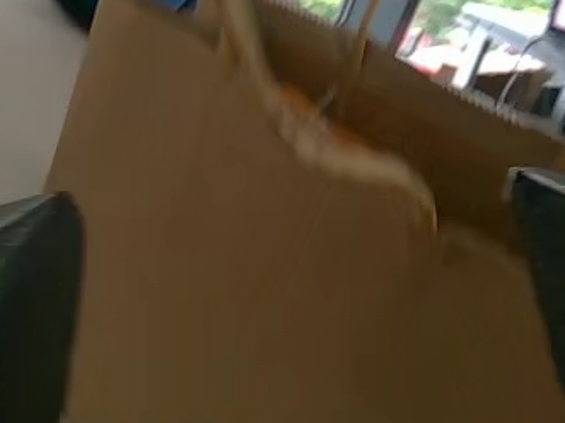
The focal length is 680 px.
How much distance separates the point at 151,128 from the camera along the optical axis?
0.187 meters

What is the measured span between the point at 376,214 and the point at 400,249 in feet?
0.034

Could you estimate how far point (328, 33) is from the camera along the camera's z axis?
20.2 cm

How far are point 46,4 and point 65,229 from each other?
568mm

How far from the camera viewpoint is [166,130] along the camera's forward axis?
0.184m

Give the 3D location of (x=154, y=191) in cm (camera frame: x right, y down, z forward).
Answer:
(-3.6, -0.6, 18.9)

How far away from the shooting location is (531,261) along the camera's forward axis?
0.099m

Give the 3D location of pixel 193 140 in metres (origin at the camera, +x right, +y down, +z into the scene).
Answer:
(-0.024, -0.019, 0.180)

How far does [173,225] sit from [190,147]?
23 millimetres

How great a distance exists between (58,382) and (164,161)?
111 millimetres

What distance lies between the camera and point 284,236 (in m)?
0.168

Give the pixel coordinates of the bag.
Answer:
(326, 336)

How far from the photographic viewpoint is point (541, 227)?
0.093 meters

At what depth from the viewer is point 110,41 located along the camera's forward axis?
18.8cm

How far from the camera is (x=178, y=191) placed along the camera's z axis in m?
0.185
